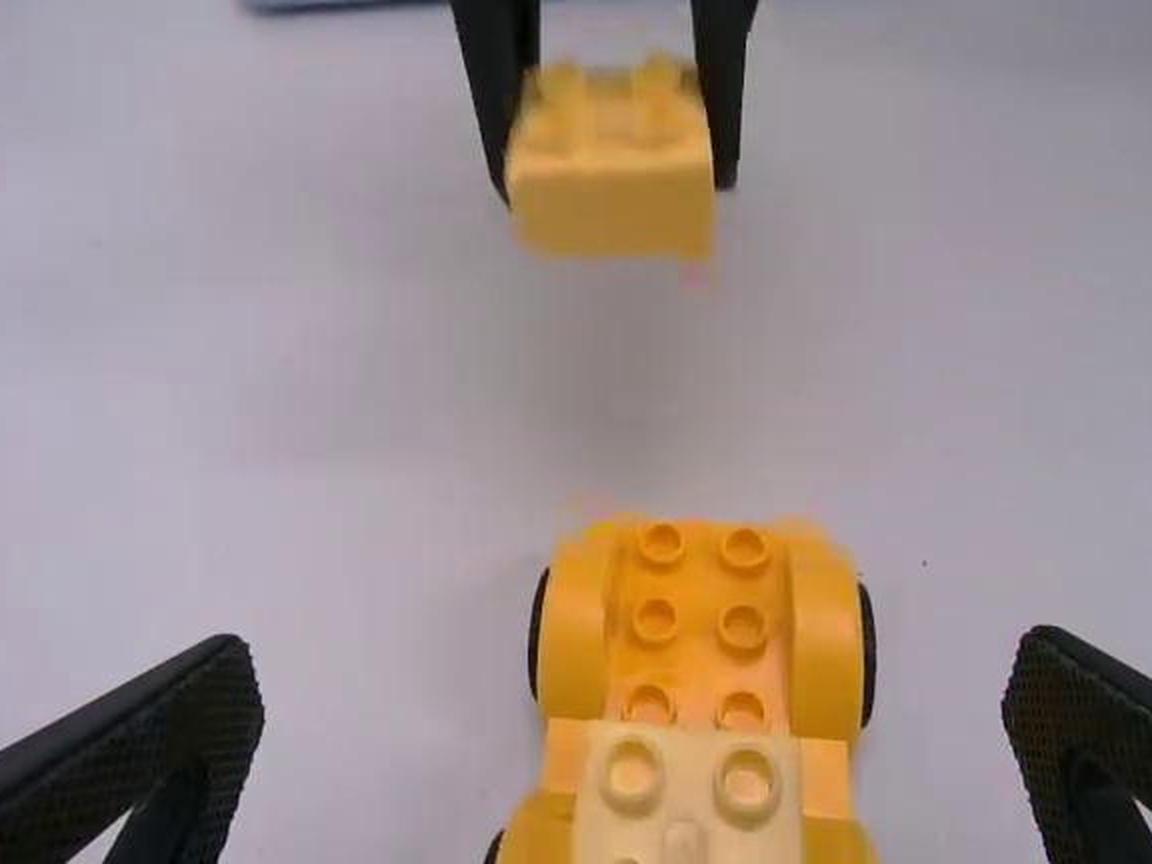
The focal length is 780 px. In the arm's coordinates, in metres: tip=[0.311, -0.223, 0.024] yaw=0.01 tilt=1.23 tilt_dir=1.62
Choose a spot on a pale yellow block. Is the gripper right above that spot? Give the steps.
Pale yellow block: pixel (689, 807)
Going straight down, the gripper lands at: (657, 750)
Offset right in the image ≈ 0.004 m
Offset up in the image ≈ -0.007 m
Image right, in the arm's axes = (cos(yaw), sin(yaw)) = (cos(0.01), sin(0.01)) = (1.000, 0.010)
Image up, in the arm's axes = (-sin(yaw), cos(yaw)) = (-0.010, 1.000)
Move = offset right · image right + offset up · image up = 0.004 · (1.000, 0.010) + (-0.007) · (-0.010, 1.000) = (0.004, -0.007) m
Goal = tip + move = (0.311, -0.223) + (0.004, -0.007) = (0.315, -0.230) m
Distance to move = √(0.004² + (-0.007)²) = 0.008 m
Lined up (within 0.02 m)? 0.008 < 0.02, so yes
